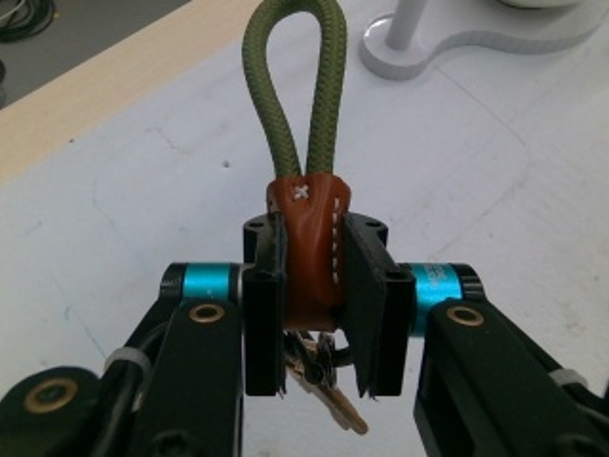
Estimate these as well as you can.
Q: Give a pixel on a brown leather keychain, and its distance along the optical axis in mm.
A: x=311, y=252, 92 millimeters
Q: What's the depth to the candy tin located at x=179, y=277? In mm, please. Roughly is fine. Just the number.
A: not in frame
Q: In three-dimensional space, how far apart are the point at x=531, y=324 and the point at x=406, y=86? In mm, please. Roughly is fine. Just the number.
A: 201
